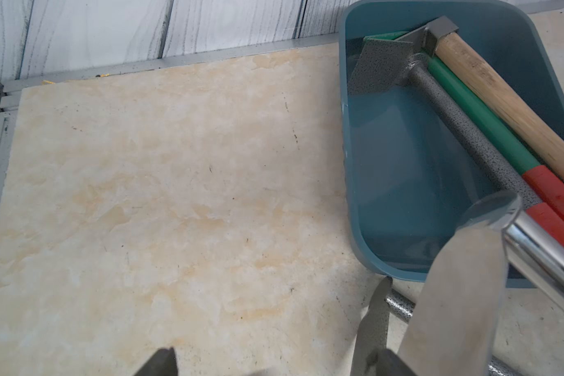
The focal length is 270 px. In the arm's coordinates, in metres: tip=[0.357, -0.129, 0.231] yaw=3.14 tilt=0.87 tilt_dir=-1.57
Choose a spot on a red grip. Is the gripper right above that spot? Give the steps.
Red grip: pixel (557, 195)
Spot straight below the gripper: (266, 337)
Offset right in the image ~ 0.261 m
Offset up in the image ~ 0.109 m
Image right, in the arm's axes = (cos(yaw), sin(yaw)) = (cos(3.14), sin(3.14)) = (-1.000, 0.002)
Image up, in the arm's axes = (-sin(yaw), cos(yaw)) = (-0.002, -1.000)
Move = offset right * image right + offset up * image up = 0.261 * (-1.000, 0.002) + 0.109 * (-0.002, -1.000) = (-0.261, -0.108) m
Target = tip + move = (0.357, -0.129) + (-0.261, -0.108) = (0.096, -0.237) m
Length of the move = sqrt((-0.261)**2 + (-0.108)**2) = 0.282 m
Lined up (within 0.02 m)? 0.282 >= 0.02, so no
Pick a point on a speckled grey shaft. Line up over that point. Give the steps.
Speckled grey shaft: pixel (470, 136)
Spot straight below the gripper: (266, 337)
Offset right in the image ~ 0.218 m
Offset up in the image ~ 0.182 m
Image right, in the arm's axes = (cos(yaw), sin(yaw)) = (cos(3.14), sin(3.14)) = (-1.000, 0.002)
Image up, in the arm's axes = (-sin(yaw), cos(yaw)) = (-0.002, -1.000)
Move = offset right * image right + offset up * image up = 0.218 * (-1.000, 0.002) + 0.182 * (-0.002, -1.000) = (-0.218, -0.182) m
Target = tip + move = (0.357, -0.129) + (-0.218, -0.182) = (0.139, -0.311) m
Length of the move = sqrt((-0.218)**2 + (-0.182)**2) = 0.284 m
Lined up before the move (within 0.02 m)? 0.284 >= 0.02, so no
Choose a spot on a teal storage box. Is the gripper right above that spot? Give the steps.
Teal storage box: pixel (415, 180)
Spot straight below the gripper: (266, 337)
Offset right in the image ~ 0.191 m
Offset up in the image ~ 0.168 m
Image right, in the arm's axes = (cos(yaw), sin(yaw)) = (cos(3.14), sin(3.14)) = (-1.000, 0.002)
Image up, in the arm's axes = (-sin(yaw), cos(yaw)) = (-0.002, -1.000)
Move = offset right * image right + offset up * image up = 0.191 * (-1.000, 0.002) + 0.168 * (-0.002, -1.000) = (-0.191, -0.168) m
Target = tip + move = (0.357, -0.129) + (-0.191, -0.168) = (0.166, -0.297) m
Length of the move = sqrt((-0.191)**2 + (-0.168)**2) = 0.254 m
Lined up (within 0.02 m)? 0.254 >= 0.02, so no
